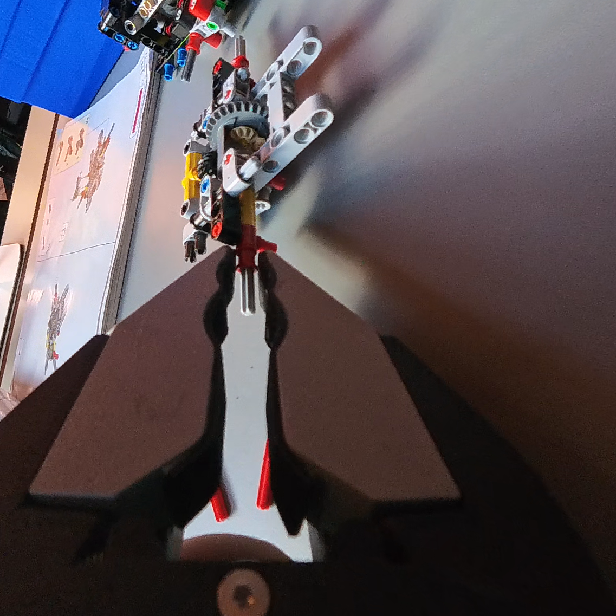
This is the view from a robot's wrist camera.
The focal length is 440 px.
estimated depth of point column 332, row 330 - 9.8cm
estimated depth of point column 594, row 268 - 9.9cm
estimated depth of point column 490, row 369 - 10.9cm
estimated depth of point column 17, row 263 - 43.9cm
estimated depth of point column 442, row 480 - 7.1cm
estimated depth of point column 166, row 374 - 8.2cm
